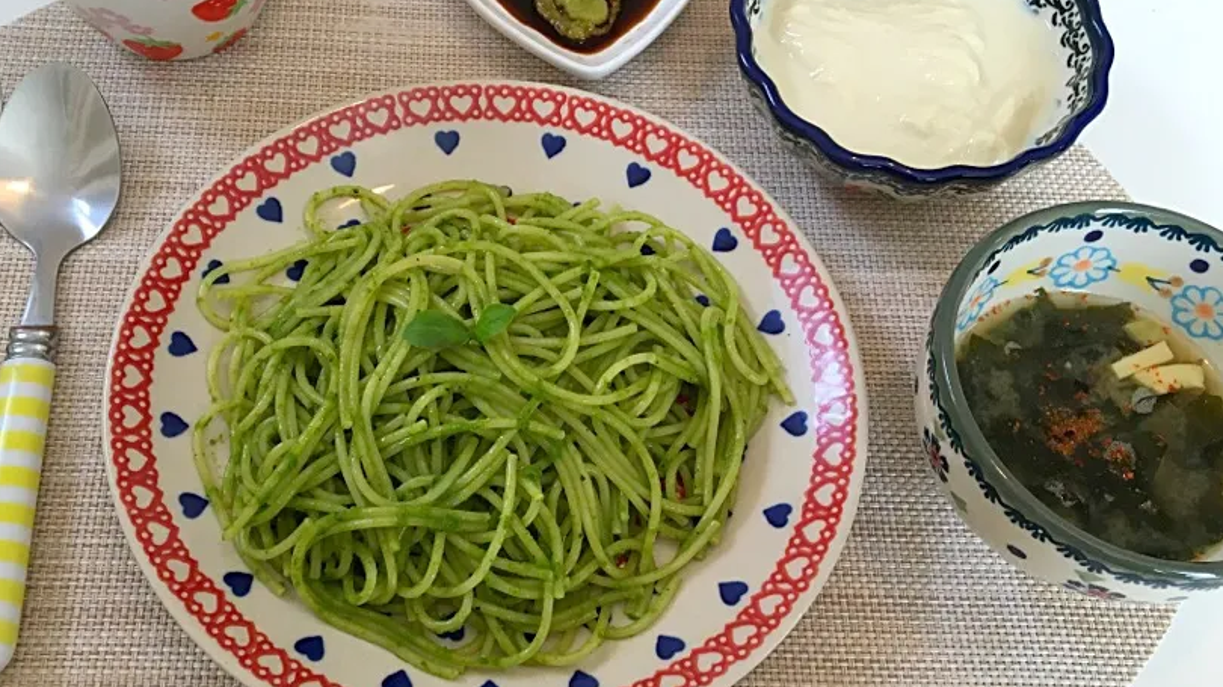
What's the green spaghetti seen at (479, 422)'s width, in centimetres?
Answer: 16.5 centimeters
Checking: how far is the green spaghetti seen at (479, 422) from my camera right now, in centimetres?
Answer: 36.4 centimeters
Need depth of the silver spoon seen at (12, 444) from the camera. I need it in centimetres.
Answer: 37.1 centimeters
